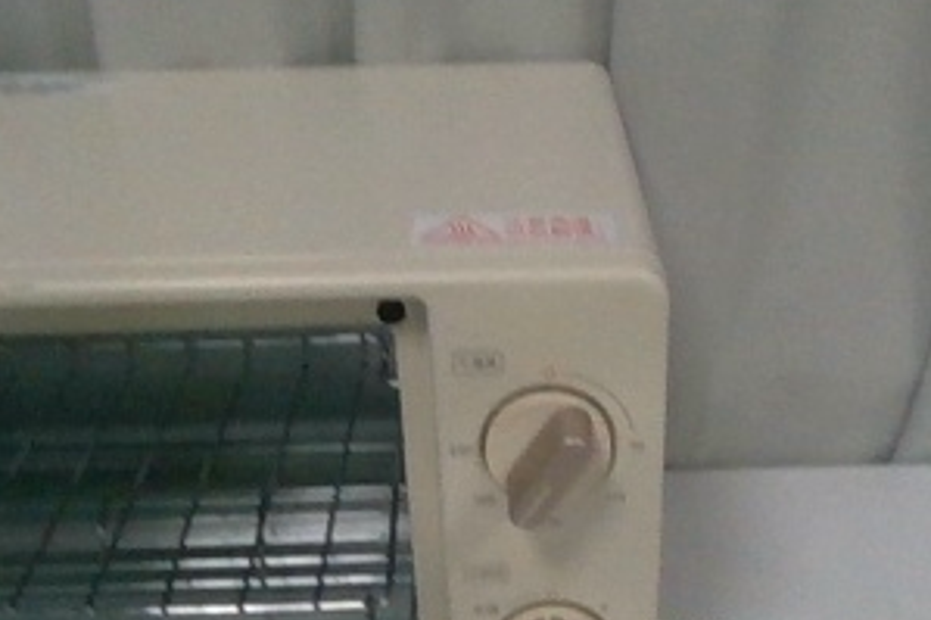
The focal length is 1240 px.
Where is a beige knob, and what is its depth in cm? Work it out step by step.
Position in the image: (549, 437)
Edges: (496, 476), (608, 420)
Size in the image = sqrt((608 - 496)^2 + (476 - 420)^2) = 125 px
Physical size ≈ 3.5 cm
Depth = focal length * physical size / size in the image = 1240 * 3.5 / 125 = 34.7 cm
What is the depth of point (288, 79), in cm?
47.1
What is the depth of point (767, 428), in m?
0.60
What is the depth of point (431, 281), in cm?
31.7
